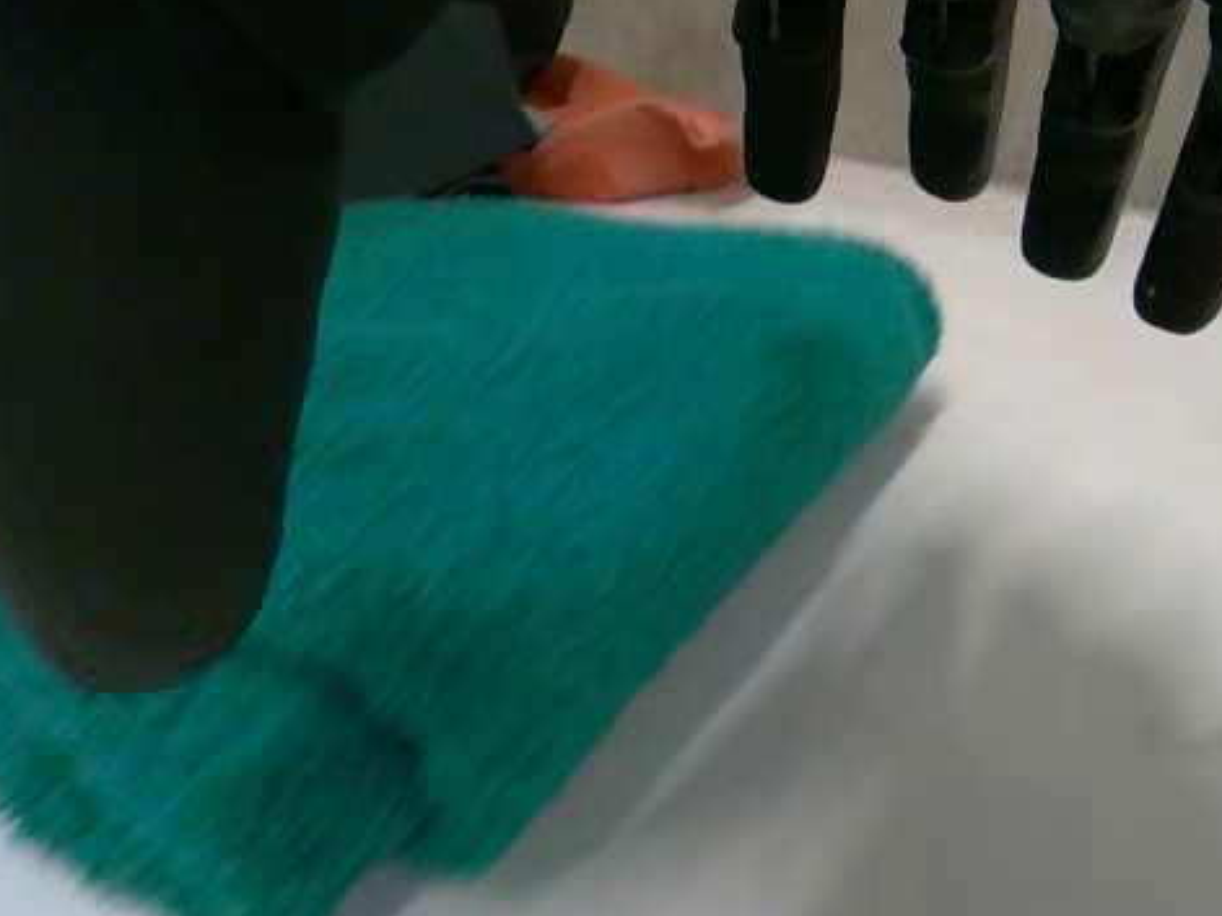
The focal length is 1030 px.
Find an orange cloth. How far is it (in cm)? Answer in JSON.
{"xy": [618, 146], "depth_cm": 48.7}
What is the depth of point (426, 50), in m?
0.43
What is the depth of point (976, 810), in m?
0.17
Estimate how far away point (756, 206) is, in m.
0.53
